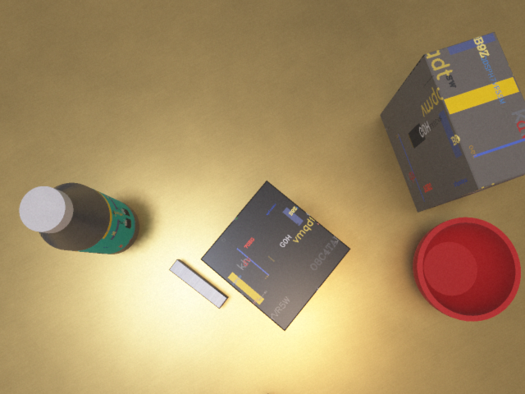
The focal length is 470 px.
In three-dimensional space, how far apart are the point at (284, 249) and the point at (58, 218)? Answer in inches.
5.8in.

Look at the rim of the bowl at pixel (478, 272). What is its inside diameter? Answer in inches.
3.0in.

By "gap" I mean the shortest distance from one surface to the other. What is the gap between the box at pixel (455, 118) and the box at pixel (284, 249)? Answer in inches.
3.9in.

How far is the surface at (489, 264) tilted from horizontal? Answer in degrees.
60 degrees.

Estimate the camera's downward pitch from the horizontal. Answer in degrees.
81 degrees.

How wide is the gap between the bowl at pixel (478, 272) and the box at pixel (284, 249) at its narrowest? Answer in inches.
2.9in.

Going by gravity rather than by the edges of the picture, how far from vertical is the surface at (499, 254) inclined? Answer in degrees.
13 degrees.

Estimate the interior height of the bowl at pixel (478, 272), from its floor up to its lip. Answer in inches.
1.6in.

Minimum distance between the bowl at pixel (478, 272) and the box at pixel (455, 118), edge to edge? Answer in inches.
0.6in.

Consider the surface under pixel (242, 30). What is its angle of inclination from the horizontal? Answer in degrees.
0 degrees.

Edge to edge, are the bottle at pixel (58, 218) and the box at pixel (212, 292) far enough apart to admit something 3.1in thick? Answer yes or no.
No.

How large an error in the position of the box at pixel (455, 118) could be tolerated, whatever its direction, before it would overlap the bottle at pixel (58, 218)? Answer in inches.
9.9in.

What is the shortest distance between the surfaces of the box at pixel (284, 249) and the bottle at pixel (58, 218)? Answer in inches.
3.3in.

